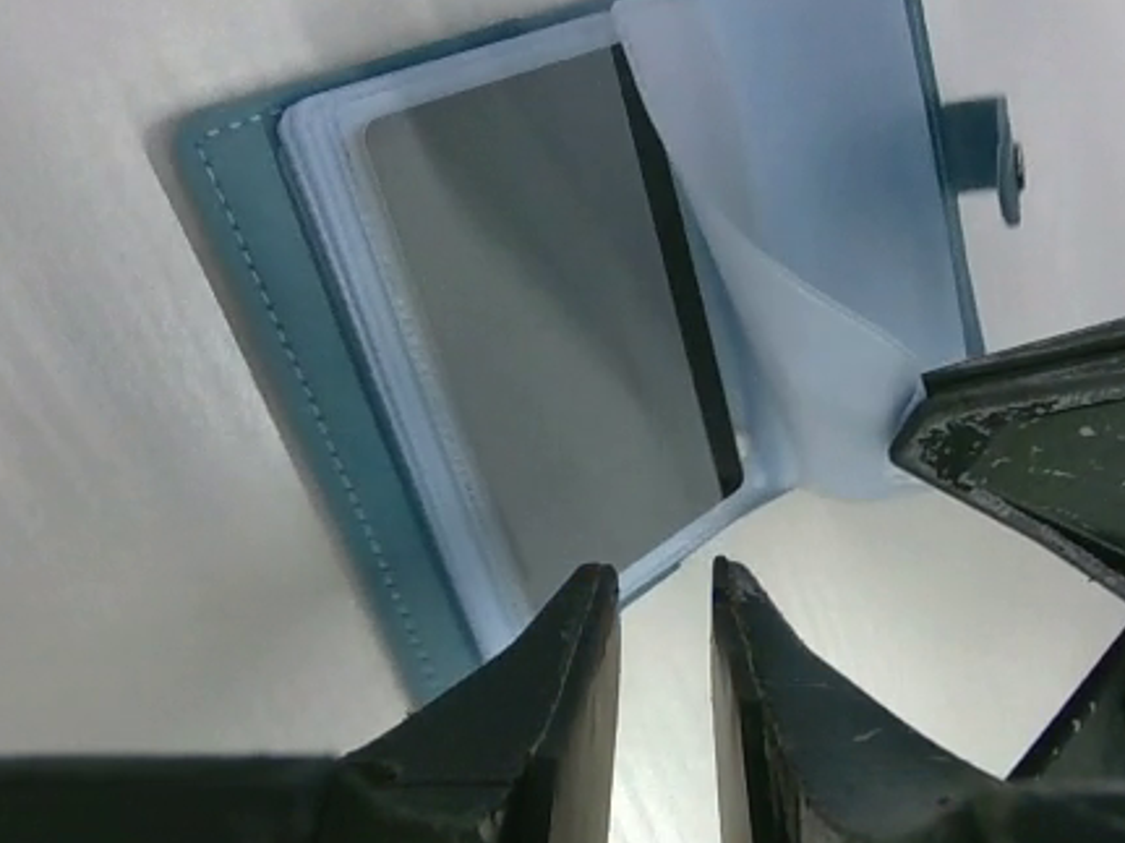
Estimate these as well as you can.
Measured from the camera, the blue card holder is 17.5cm away.
The width of the blue card holder is 10.2cm.
